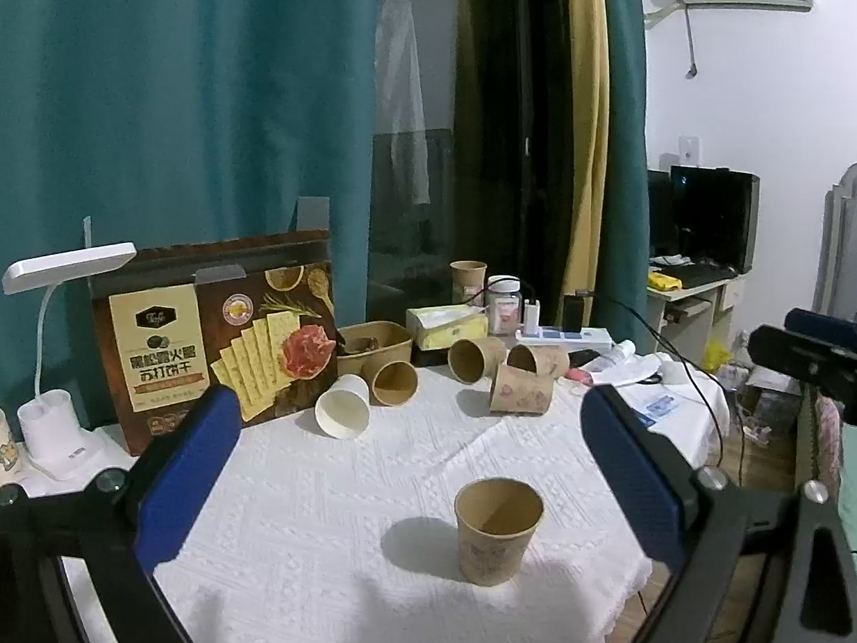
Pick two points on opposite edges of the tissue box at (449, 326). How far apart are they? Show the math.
Physical size ≈ 13.8 cm
Endpoints: (409, 330), (487, 323)
Apparent size = √((487 − 409)² + (330 − 323)²) = 78 px
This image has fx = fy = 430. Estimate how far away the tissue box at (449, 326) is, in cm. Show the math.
Depth = focal length × physical size / apparent size = 430 × 13.8 / 78 = 76.1 cm
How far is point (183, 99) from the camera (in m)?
0.502
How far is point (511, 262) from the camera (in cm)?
136.1
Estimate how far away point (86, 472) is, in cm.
36.8
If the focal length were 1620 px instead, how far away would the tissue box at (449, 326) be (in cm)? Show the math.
Depth = focal length × physical size / apparent size = 1620 × 13.8 / 78 = 286.6 cm
